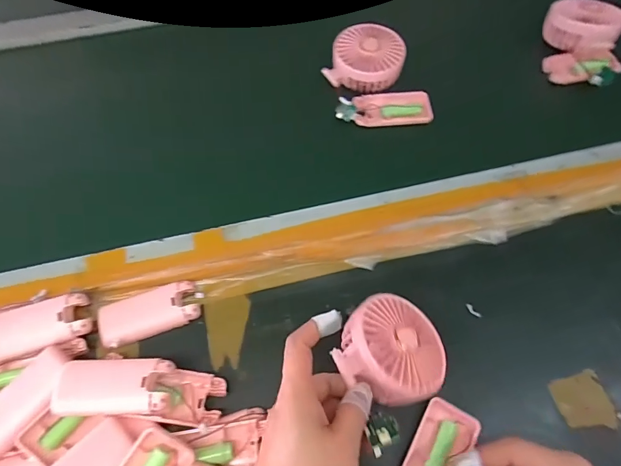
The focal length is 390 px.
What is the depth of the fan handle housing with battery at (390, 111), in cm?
48.9
